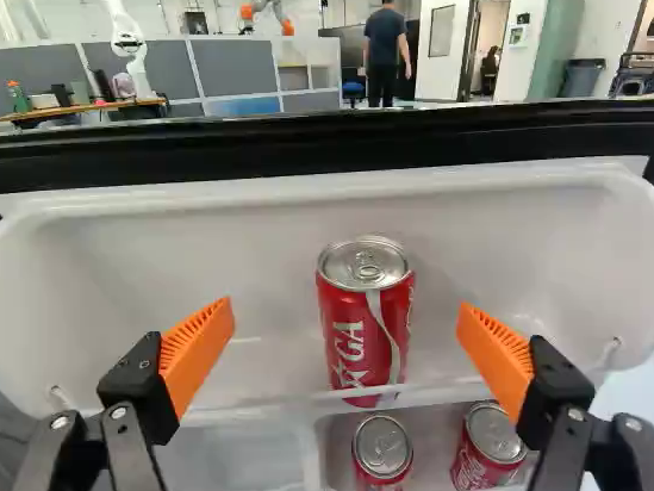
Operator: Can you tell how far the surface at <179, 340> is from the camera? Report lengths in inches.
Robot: 5.6 in
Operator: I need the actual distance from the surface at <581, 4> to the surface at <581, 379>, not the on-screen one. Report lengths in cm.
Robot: 824.0 cm
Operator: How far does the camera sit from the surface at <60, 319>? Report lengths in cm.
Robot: 18.1 cm
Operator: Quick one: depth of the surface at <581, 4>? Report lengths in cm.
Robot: 487.2 cm
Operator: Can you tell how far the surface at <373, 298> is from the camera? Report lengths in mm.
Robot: 141 mm
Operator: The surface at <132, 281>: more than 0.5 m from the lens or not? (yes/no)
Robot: No
